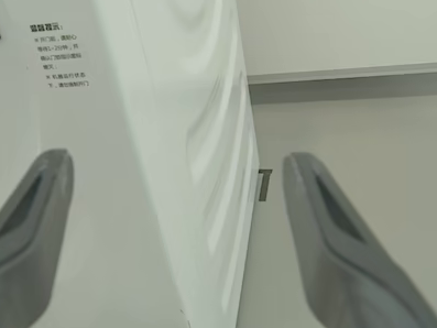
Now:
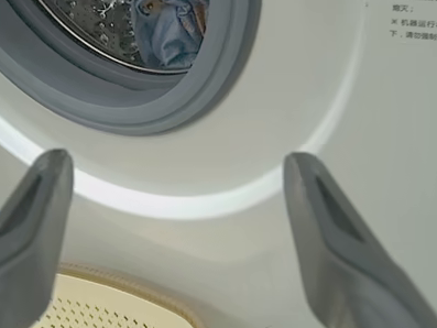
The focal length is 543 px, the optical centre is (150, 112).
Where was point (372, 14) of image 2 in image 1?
[33, 74]
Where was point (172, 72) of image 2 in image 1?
out of view
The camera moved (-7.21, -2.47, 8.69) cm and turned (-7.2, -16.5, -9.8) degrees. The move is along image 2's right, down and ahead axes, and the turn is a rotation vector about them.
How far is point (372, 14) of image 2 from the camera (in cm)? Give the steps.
Same point in image 1: (33, 74)
Lens distortion: small
Without the rotation = (33, 74) rotated by (7.2, 16.5, 9.8) degrees = (204, 0)
Parallax in x = 204 - 372 = -168 px
Pixels from centre = 204 - 150 = 54 px
Depth = (focal length * move right - pixels from centre * move ahead) / parallax = (543 * (-7.21) - 54 * 8.69) / (-168) = (-3915.03 - 469.26) / (-168) = -4384.29 / (-168) = 26.1 cm
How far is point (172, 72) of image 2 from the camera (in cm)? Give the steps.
Same point in image 1: out of view, so can't triangulate
Estimated depth ≈ 48.6 cm
